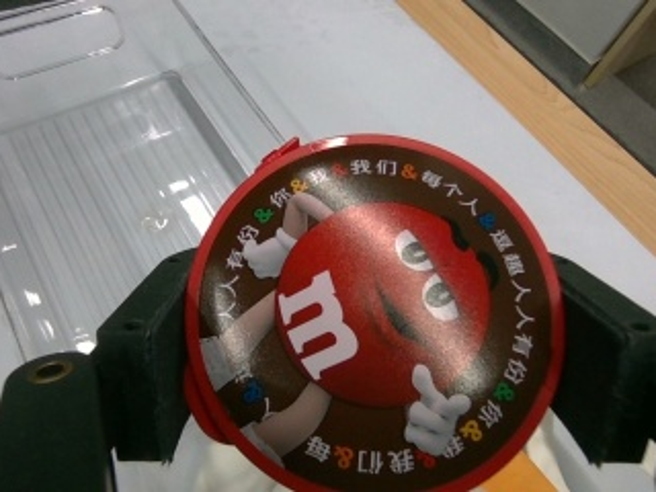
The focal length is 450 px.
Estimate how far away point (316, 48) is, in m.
0.397
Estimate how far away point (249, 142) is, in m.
0.339
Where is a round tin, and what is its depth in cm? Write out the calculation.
Position in the image: (374, 308)
Endpoints: (187, 312), (560, 312)
Span in the image = 560 − 187 = 373 px
Actual span ≈ 6.7 cm
Distance = focal length × actual span / span in the image = 450 × 6.7 / 373 = 8.1 cm
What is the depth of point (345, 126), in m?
0.359
